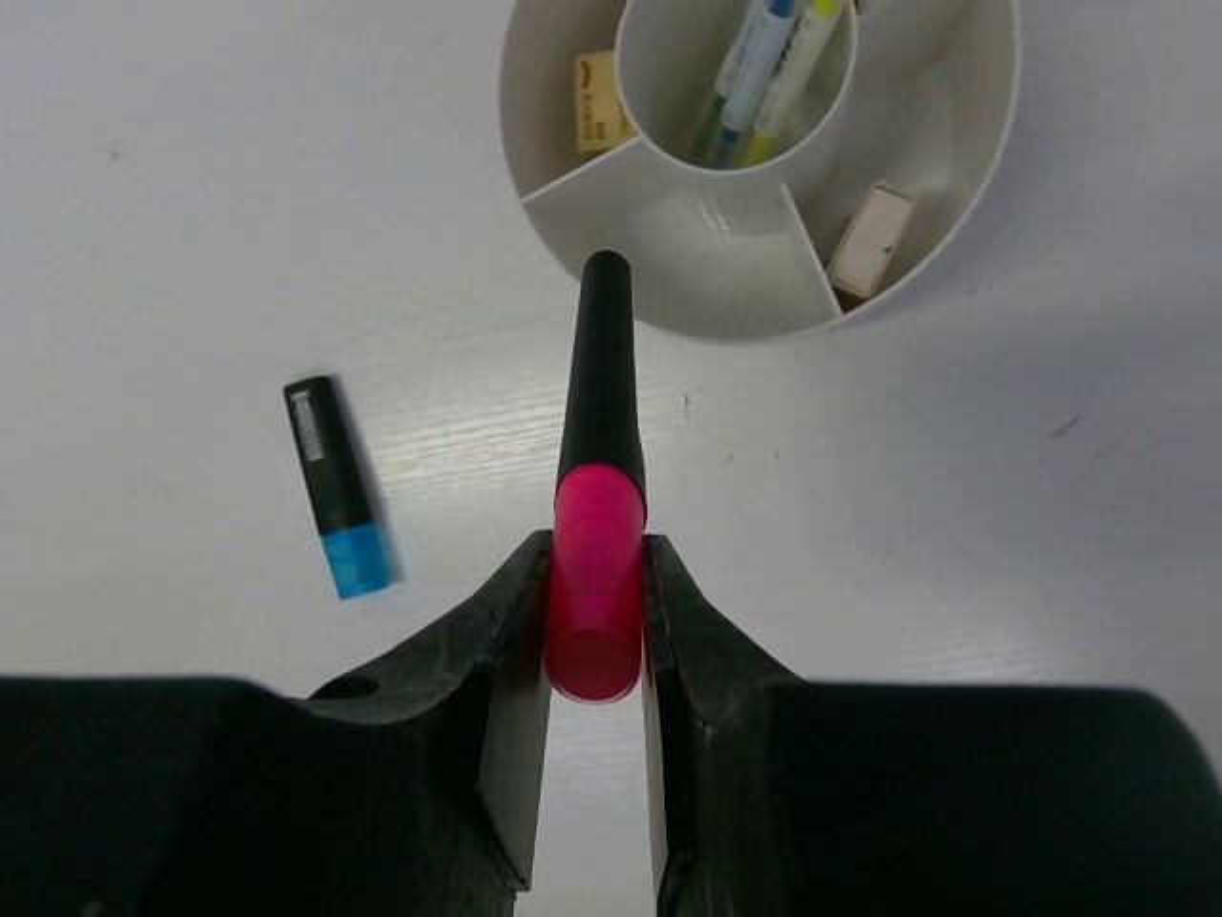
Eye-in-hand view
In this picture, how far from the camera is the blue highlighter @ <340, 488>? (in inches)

About 13.6 in

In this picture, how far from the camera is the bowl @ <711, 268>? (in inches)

About 11.5 in

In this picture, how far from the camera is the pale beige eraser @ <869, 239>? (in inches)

About 8.6 in

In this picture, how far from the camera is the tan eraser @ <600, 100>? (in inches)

About 9.5 in

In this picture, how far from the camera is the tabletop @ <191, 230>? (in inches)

About 14.2 in

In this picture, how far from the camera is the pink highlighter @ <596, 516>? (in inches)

About 4.9 in

